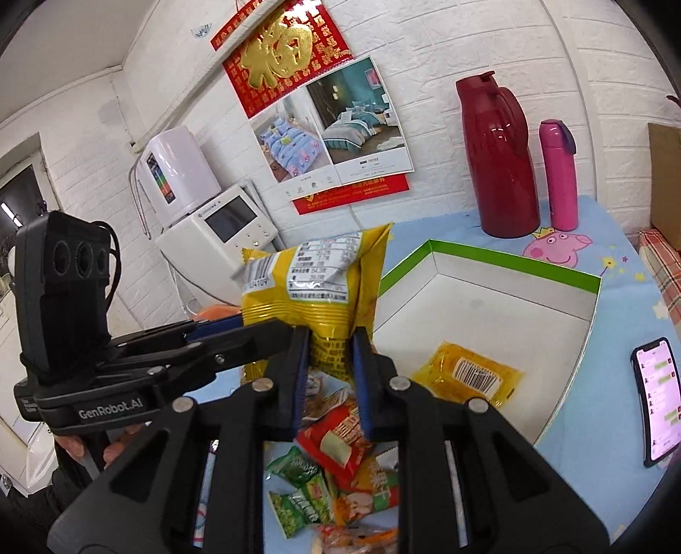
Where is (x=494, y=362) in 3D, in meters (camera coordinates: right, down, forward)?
(0.160, 0.092, 0.204)

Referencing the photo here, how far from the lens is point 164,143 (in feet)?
2.02

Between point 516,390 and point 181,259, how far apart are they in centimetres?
101.2

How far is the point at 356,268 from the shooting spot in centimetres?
11.5

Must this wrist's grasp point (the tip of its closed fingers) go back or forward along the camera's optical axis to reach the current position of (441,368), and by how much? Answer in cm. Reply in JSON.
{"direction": "forward", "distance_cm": 10.1}

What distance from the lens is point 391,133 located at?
513mm

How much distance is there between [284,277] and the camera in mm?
119

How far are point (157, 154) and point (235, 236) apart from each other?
0.38 metres

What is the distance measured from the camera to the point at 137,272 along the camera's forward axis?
89.9 cm

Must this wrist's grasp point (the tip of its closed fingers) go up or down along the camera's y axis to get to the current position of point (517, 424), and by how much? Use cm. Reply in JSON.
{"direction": "down", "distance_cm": 11.2}

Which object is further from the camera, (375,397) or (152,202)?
(152,202)

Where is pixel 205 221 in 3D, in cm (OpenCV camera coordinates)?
(-36.1, -13.5, 70.0)

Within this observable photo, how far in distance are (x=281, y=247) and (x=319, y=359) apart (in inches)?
33.30

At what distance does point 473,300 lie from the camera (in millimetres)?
333

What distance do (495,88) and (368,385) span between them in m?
0.46

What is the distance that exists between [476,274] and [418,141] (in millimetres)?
339

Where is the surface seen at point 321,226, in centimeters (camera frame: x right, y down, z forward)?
(-2.2, -12.6, 79.8)

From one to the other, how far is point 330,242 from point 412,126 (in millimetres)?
519

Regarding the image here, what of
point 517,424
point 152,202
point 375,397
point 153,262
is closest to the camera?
point 375,397

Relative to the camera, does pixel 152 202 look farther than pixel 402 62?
Yes

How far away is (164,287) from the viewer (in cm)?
99.6

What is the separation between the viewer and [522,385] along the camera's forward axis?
196 mm

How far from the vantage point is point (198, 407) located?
0.215 feet

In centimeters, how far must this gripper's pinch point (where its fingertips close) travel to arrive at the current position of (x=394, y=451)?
13.8

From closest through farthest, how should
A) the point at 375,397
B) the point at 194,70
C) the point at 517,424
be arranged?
1. the point at 375,397
2. the point at 517,424
3. the point at 194,70

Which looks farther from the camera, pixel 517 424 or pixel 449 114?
pixel 449 114

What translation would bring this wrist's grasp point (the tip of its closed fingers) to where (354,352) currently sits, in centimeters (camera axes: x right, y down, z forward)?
(1.0, -0.2, -2.5)
